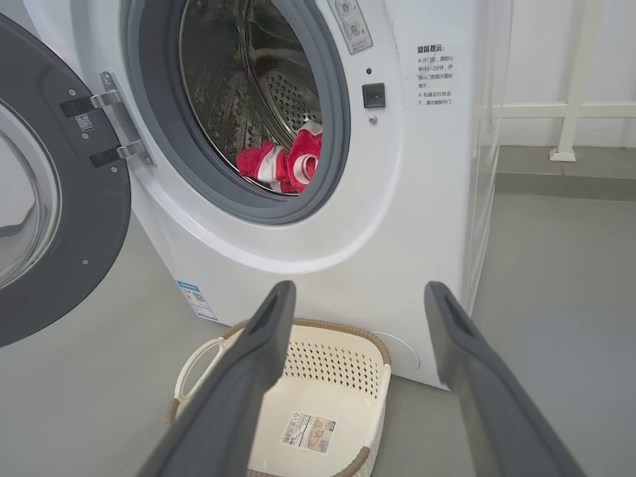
The depth of the point at column 573, row 70 exceeds that of the point at column 626, row 454 by 388 millimeters.
From the lens, the white railing near column 588, row 108 is about 794 millimeters away.
The straight-line distance between the clothes near column 281, row 164 and the white railing near column 588, row 108 is 870 millimeters.
